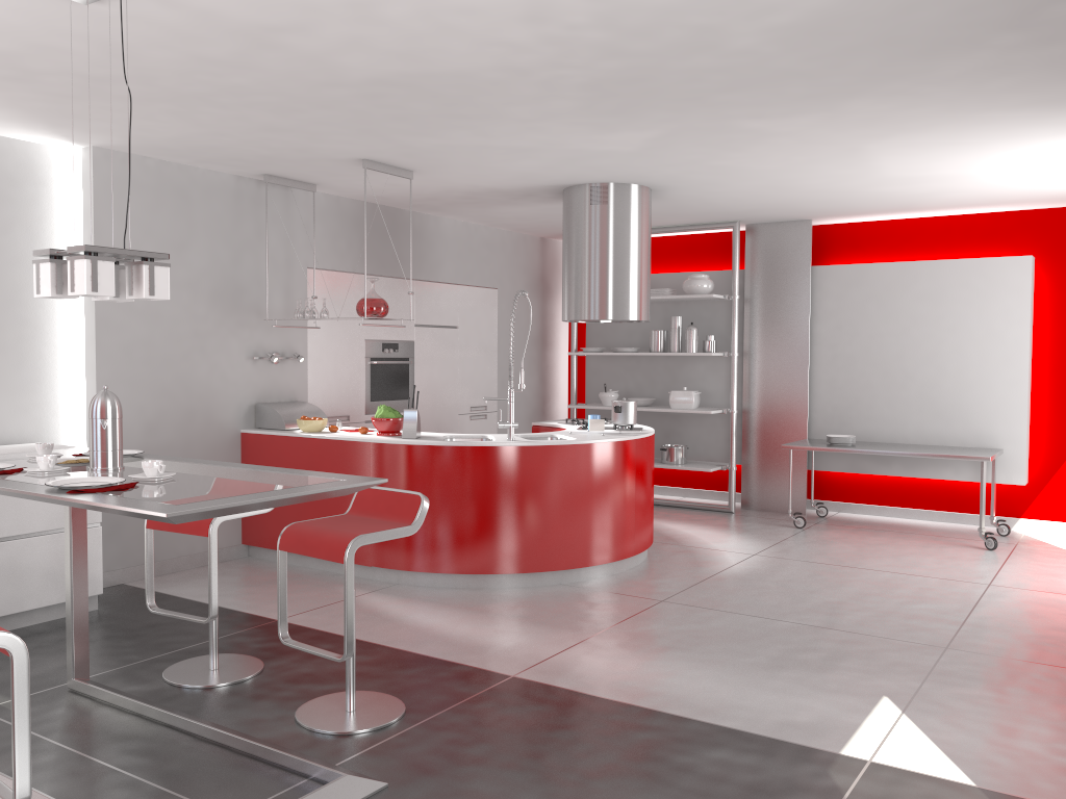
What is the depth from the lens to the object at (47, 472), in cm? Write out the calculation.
Edges: (24, 472), (69, 468)
Physical size parallel to the image plane ≈ 14.9 cm
Size in pixels = √((69 − 24)² + (472 − 468)²) = 45 px
Focal length ≈ 920 px
Depth = focal length × physical size / size in pixels = 920 × 14.9 / 45 = 304.6 cm
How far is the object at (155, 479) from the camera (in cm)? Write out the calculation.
Edges: (129, 476), (175, 474)
Physical size parallel to the image plane ≈ 14.7 cm
Size in pixels = √((175 − 129)² + (476 − 474)²) = 46 px
Depth = focal length × physical size / size in pixels = 920 × 14.7 / 46 = 294.0 cm
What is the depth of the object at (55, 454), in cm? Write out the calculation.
Edges: (26, 455), (61, 458)
Physical size parallel to the image plane ≈ 13.0 cm
Size in pixels = √((61 − 26)² + (458 − 455)²) = 35 px
Depth = focal length × physical size / size in pixels = 920 × 13.0 / 35 = 341.7 cm
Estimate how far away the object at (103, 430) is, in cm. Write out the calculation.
Edges: (104, 386), (105, 472)
Physical size parallel to the image plane ≈ 29.4 cm
Size in pixels = √((105 − 104)² + (472 − 386)²) = 86 px
Depth = focal length × physical size / size in pixels = 920 × 29.4 / 86 = 314.5 cm
